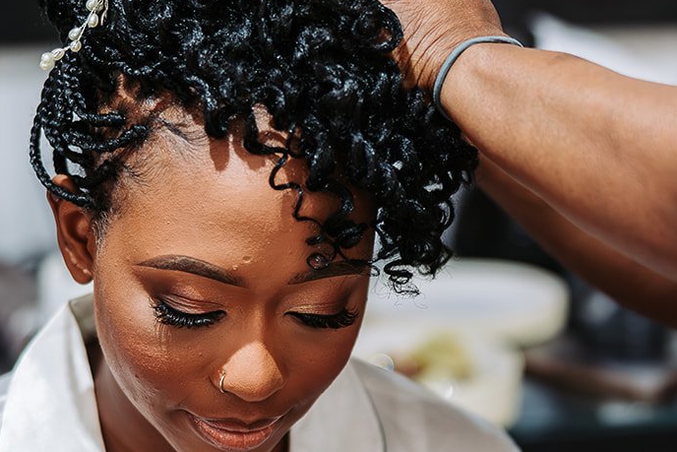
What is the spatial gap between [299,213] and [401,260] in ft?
0.35

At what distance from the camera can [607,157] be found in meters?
0.85

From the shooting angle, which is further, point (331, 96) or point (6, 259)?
point (6, 259)

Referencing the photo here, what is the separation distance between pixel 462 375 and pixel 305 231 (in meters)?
0.79

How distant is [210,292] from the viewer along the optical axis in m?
1.02

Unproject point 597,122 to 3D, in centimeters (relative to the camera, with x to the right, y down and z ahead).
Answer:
(14, -6, 86)

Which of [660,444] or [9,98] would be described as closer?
[660,444]

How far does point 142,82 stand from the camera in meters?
1.01

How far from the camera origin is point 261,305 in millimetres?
1026

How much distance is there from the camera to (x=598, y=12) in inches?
92.3

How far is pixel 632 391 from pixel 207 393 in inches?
36.9

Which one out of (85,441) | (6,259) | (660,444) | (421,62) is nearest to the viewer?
(421,62)

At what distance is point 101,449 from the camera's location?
119cm

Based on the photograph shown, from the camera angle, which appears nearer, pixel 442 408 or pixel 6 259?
pixel 442 408

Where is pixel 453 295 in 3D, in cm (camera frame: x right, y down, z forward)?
(15, 9, 203)

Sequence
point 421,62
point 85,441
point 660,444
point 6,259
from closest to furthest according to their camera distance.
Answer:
point 421,62
point 85,441
point 660,444
point 6,259

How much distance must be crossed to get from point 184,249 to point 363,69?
0.17 meters

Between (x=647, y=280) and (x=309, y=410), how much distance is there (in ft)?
1.10

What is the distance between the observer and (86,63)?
103 cm

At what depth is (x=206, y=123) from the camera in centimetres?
99

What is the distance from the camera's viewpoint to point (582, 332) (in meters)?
2.02

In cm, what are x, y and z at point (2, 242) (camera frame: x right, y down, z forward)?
(-48, 2, 228)

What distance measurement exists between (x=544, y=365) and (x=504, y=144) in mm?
1083
